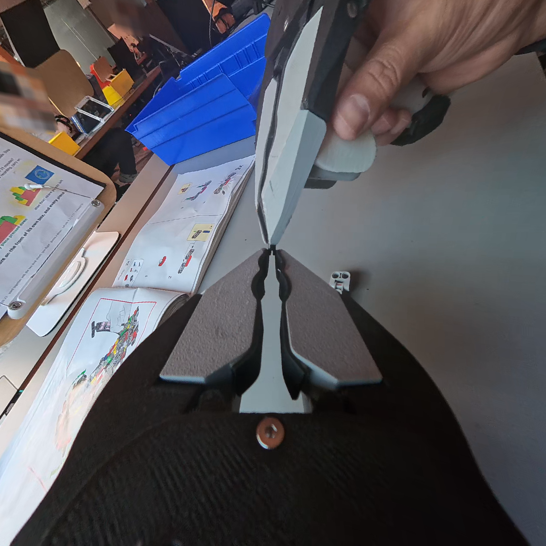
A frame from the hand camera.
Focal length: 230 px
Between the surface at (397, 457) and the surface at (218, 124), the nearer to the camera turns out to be the surface at (397, 457).
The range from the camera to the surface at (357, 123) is 114mm.
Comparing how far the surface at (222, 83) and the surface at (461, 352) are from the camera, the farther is the surface at (222, 83).
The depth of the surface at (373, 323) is 82mm.
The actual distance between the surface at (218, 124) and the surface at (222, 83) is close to 77mm.
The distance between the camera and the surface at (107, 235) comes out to 498mm.
